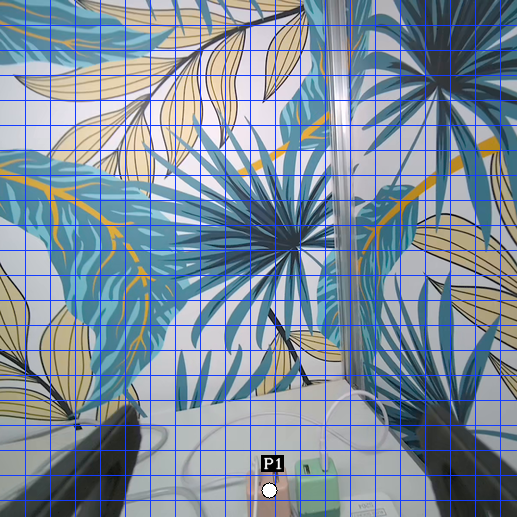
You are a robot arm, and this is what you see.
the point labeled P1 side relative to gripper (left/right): Left.
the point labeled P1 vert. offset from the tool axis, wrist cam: Down 22.0 cm.
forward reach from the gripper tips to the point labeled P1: 8.9 cm.
